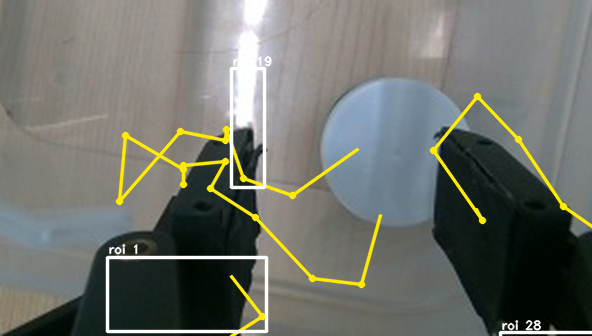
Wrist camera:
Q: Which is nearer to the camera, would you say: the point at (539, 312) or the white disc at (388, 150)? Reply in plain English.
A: It looks like the point at (539, 312) is nearer.
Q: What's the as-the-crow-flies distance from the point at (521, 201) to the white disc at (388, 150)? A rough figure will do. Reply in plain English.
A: Approximately 0.08 meters.
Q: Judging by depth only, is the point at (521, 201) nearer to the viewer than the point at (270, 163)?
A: yes
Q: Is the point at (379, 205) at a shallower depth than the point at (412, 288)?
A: yes
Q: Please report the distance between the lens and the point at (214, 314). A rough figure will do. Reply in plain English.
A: The camera is 0.08 meters from the point at (214, 314).
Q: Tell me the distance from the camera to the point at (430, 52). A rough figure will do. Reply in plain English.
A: It's roughly 0.18 meters from the lens.
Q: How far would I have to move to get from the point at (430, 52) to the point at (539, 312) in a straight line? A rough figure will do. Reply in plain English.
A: That's roughly 0.12 meters.
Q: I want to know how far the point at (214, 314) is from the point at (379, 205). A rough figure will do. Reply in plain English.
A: Around 0.09 meters, point to point.
